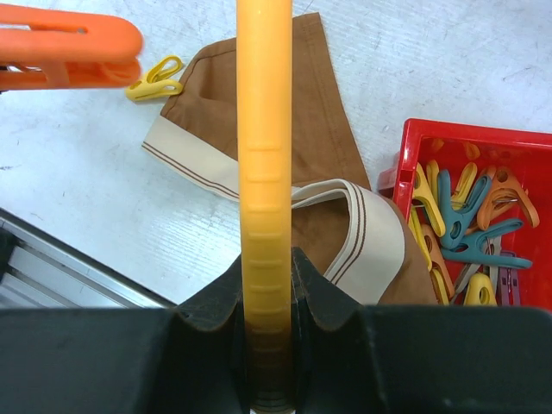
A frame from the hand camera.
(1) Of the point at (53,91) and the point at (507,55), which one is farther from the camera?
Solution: point at (53,91)
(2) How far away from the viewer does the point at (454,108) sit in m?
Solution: 0.270
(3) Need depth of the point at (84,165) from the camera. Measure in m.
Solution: 0.321
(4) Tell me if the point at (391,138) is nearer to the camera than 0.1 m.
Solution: no
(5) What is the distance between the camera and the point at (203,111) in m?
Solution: 0.278
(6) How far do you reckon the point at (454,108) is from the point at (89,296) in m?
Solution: 0.365
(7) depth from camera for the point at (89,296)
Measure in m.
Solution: 0.321
